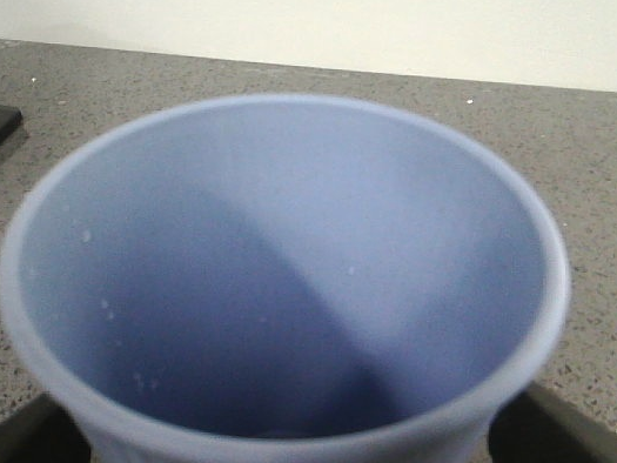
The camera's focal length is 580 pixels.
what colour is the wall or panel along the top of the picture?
it's an off-white, creamy colour.
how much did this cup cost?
i can't tell what it cost from a photo.
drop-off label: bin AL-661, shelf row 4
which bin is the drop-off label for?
it's for bin AL-661.
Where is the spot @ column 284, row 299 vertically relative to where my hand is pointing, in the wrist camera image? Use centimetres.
Moving 1.7cm up aligns it.
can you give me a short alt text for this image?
close-up of an empty blue cup above a speckled grey surface, with dark gripper tips at the bottom corners.
